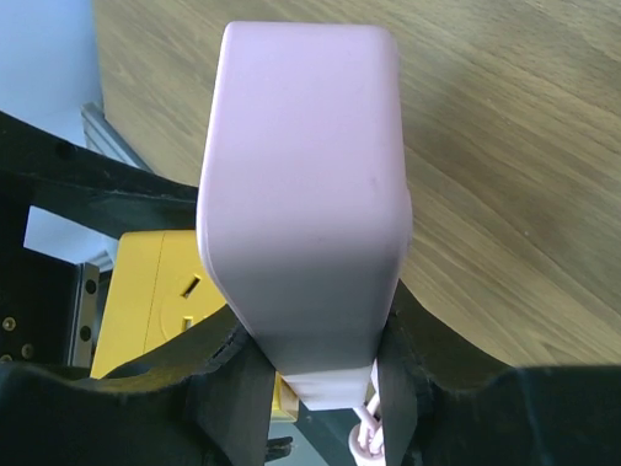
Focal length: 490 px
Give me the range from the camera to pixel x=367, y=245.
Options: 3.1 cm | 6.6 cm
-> 6.6 cm
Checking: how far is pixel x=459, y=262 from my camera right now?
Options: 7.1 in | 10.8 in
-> 10.8 in
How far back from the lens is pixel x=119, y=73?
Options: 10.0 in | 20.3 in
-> 20.3 in
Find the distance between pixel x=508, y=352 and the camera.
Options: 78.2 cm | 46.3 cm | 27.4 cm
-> 27.4 cm
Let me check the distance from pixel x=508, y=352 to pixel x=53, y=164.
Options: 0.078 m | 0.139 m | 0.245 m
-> 0.245 m
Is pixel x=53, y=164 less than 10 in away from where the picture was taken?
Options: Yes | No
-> Yes
